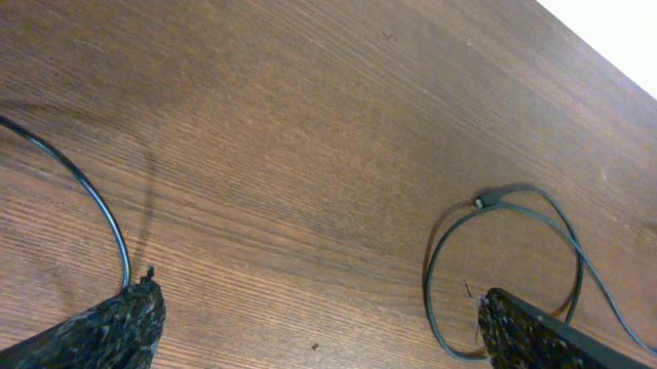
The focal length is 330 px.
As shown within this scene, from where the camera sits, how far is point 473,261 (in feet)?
0.933

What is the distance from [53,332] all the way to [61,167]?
0.488 feet

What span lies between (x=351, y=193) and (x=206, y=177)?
0.335ft

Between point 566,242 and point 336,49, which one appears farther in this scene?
point 566,242

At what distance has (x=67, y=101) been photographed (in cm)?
18.4

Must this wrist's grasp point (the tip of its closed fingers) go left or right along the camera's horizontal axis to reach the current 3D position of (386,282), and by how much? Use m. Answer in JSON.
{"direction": "right", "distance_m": 0.043}

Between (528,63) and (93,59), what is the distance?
429 mm

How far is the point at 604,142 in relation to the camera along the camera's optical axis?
0.424 m

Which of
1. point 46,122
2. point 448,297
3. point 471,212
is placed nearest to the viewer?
point 46,122

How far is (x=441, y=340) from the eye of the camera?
0.821 ft

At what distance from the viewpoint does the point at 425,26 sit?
0.328 meters

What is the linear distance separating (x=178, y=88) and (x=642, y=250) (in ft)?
1.755

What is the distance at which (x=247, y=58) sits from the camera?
0.780 ft

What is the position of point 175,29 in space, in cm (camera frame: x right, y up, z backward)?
(-10.3, 10.4, -22.0)

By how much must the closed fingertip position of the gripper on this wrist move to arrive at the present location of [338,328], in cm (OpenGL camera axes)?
(0.7, -6.1, -12.5)

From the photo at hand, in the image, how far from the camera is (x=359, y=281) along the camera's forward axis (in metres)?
0.235

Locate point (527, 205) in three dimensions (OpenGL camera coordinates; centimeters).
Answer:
(19.8, -2.0, -33.1)

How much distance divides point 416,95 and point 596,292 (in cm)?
28.5

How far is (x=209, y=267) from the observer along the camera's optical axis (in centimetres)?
19.6

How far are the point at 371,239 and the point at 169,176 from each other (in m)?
0.142

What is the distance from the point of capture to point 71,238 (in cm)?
17.1

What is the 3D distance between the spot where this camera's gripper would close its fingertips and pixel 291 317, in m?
0.126

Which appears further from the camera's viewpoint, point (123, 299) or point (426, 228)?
point (426, 228)

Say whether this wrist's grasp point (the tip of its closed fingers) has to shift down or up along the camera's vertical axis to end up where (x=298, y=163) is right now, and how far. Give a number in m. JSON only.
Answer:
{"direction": "up", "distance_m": 0.049}

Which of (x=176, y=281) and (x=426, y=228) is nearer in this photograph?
(x=176, y=281)

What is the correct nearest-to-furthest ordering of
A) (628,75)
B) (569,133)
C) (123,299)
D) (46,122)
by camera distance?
1. (123,299)
2. (46,122)
3. (569,133)
4. (628,75)

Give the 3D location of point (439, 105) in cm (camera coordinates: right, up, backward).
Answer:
(10.3, 7.5, -31.1)
